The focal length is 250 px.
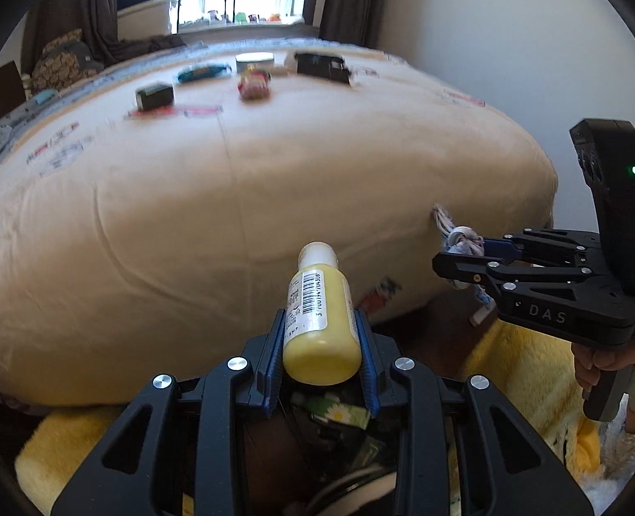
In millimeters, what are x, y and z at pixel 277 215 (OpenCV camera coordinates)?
(-24, -26, 153)

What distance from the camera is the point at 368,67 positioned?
471mm

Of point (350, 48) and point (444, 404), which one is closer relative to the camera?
point (444, 404)

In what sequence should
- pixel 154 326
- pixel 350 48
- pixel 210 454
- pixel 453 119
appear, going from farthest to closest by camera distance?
pixel 350 48
pixel 453 119
pixel 154 326
pixel 210 454

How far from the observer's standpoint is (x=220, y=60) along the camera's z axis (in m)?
0.43

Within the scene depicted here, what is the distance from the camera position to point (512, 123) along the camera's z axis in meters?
0.36

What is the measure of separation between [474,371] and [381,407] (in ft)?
1.03

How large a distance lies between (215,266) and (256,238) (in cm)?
3.0

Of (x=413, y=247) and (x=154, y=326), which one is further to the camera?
(x=413, y=247)

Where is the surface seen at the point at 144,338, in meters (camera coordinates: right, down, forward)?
(-0.118, 0.056, 0.138)

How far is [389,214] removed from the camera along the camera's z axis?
7.23 inches

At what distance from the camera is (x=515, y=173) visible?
24.4 cm

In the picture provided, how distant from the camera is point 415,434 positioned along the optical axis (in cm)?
4.6

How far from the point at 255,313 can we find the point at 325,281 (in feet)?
0.27

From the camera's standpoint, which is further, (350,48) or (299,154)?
(350,48)

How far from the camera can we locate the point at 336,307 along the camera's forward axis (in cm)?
10.1

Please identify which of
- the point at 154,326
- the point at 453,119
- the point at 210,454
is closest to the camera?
the point at 210,454

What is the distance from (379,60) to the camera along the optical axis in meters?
0.58

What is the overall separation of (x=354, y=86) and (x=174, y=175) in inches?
11.57

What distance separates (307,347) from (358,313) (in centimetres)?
3.2

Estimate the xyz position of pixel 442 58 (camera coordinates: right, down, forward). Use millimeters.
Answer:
(767, -1227, 1051)

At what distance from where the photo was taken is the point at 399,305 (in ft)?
0.99

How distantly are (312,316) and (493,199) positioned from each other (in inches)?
10.16
